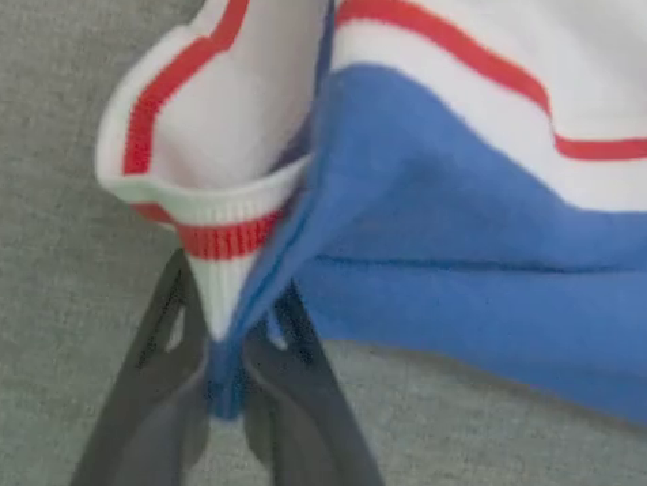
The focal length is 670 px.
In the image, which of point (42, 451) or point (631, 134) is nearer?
point (42, 451)

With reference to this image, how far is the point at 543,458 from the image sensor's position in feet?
0.588

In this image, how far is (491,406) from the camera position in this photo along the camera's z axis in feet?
0.566

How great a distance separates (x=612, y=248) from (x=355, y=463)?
0.124m

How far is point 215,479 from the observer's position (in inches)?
5.79

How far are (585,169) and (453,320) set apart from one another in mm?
52

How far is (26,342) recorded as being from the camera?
0.434ft

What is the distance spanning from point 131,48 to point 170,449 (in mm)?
101

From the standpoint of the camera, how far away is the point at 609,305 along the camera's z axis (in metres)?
0.169

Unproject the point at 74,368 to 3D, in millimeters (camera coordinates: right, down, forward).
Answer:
(-53, 27, 136)

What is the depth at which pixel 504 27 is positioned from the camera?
164 millimetres

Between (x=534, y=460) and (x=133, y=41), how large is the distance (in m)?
0.141

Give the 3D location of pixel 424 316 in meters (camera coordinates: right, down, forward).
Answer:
(0.021, 0.016, 0.153)

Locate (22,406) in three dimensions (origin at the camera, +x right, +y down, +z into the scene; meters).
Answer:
(-0.063, 0.035, 0.132)

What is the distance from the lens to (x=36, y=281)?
133mm

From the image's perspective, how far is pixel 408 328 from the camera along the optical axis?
0.154 metres

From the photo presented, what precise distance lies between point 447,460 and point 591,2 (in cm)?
11.8

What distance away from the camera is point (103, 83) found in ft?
0.456
